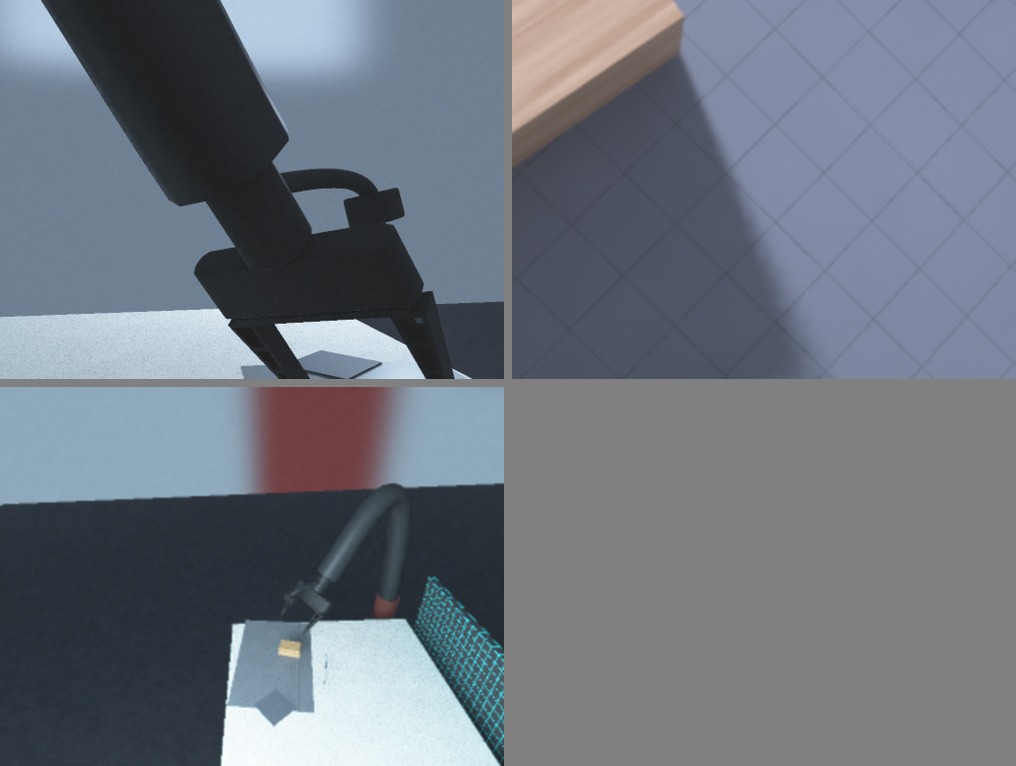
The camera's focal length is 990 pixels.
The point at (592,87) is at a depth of 158 mm.
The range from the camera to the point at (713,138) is 184 mm.
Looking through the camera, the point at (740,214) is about 184 mm away.
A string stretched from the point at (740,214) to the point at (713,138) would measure 15 mm.
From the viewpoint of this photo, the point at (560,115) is 163 mm away.
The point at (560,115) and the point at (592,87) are 9 mm apart.
